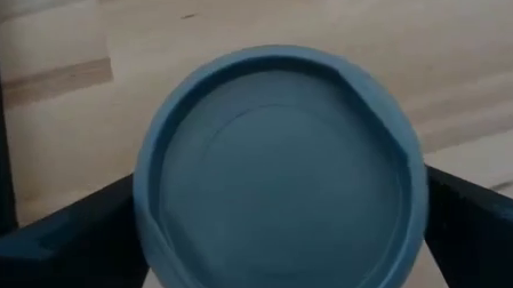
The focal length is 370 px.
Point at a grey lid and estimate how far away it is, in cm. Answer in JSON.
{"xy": [281, 189], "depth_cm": 8.3}
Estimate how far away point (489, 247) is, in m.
0.077
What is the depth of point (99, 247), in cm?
6.9
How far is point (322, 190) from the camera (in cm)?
8.2
